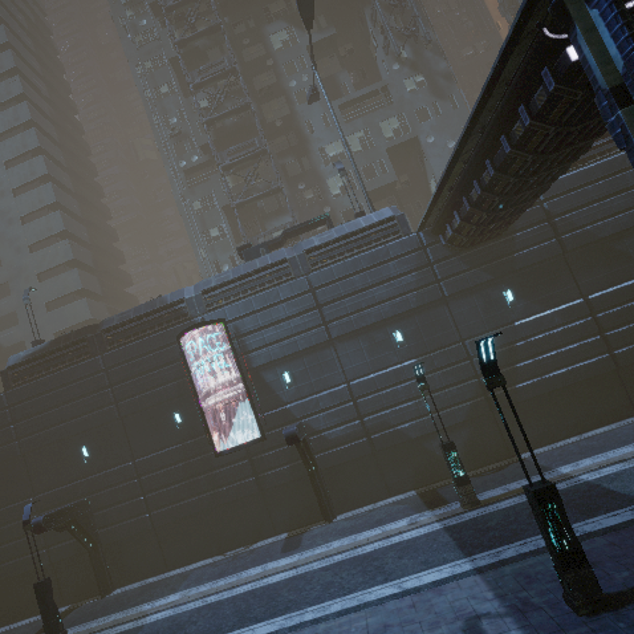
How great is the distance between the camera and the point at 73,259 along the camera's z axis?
38749 millimetres

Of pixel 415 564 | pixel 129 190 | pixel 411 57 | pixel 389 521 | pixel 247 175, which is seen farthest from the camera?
pixel 129 190

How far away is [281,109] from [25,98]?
26203 mm

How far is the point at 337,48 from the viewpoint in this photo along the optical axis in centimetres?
4254

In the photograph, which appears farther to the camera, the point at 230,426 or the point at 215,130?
the point at 215,130

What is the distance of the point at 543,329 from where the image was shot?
69.9 ft

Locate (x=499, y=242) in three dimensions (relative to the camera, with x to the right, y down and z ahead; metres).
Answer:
(8.91, -3.57, 22.18)

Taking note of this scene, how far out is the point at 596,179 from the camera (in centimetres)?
2253

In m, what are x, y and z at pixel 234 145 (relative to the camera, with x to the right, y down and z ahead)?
(-7.70, -15.39, 39.75)

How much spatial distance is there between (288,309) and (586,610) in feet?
54.8

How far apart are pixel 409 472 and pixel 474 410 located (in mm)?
4351

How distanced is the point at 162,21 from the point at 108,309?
92.2 feet

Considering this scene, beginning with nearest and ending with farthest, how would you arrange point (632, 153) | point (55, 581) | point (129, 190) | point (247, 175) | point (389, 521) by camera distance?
point (632, 153) < point (389, 521) < point (55, 581) < point (247, 175) < point (129, 190)

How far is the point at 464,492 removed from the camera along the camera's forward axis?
51.2ft

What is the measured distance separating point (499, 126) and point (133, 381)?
1951cm

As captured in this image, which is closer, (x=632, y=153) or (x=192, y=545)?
(x=632, y=153)

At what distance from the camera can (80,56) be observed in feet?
262

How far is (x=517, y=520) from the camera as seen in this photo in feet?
43.5

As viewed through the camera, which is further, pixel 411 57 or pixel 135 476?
pixel 411 57

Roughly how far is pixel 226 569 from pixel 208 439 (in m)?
6.13

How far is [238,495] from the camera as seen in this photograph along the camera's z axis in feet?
67.3

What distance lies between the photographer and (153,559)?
20298mm

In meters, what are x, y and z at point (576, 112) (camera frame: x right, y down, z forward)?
(6.48, -5.09, 11.80)
